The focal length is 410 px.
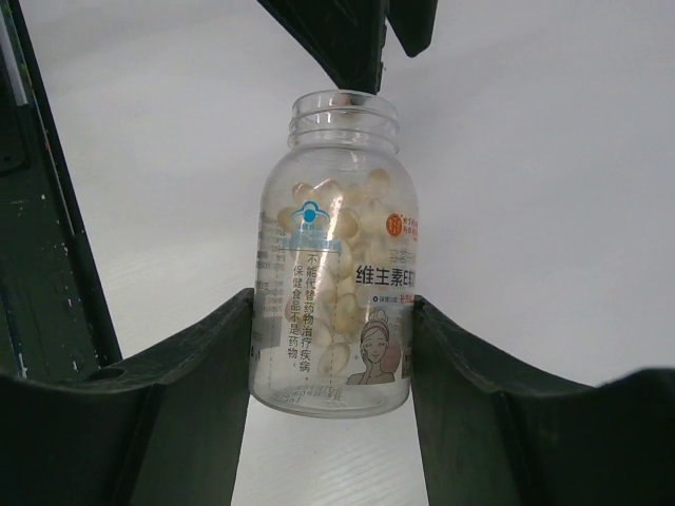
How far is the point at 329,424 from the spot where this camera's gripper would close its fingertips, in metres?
0.23

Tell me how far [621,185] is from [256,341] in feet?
1.40

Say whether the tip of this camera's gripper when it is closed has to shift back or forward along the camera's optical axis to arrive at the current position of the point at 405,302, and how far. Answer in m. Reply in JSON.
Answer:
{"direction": "back", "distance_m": 0.034}

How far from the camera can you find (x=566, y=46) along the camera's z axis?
443 mm

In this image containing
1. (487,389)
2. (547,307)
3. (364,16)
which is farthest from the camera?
(547,307)

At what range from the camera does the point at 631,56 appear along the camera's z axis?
0.44m

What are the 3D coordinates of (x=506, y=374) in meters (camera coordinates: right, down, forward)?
(0.031, 0.023, 0.076)

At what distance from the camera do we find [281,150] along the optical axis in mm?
398

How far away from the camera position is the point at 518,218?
0.39 m

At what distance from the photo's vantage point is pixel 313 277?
0.11m

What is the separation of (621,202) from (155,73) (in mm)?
482

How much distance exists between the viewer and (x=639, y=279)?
379 millimetres

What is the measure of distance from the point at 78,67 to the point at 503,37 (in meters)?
0.45

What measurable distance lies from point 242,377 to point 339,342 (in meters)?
0.04

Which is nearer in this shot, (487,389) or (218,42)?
(487,389)

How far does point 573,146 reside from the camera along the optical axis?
41.2 cm

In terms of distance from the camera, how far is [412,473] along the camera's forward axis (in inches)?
13.04

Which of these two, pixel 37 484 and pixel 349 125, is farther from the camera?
pixel 349 125

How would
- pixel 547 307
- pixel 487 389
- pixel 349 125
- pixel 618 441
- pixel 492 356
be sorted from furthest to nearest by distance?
pixel 547 307
pixel 349 125
pixel 492 356
pixel 487 389
pixel 618 441

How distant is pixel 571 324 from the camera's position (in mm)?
367

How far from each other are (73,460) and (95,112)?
439 mm

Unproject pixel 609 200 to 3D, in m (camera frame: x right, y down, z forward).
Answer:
(0.263, -0.050, 0.399)

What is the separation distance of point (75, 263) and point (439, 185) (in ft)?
1.12

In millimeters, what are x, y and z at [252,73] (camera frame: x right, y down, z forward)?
(-88, -183, 419)

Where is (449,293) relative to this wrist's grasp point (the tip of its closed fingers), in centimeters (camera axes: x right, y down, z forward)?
(10.2, 1.9, 22.0)

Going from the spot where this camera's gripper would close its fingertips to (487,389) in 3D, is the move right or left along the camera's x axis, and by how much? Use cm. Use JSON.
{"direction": "right", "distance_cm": 2.6}

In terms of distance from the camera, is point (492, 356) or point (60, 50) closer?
point (492, 356)
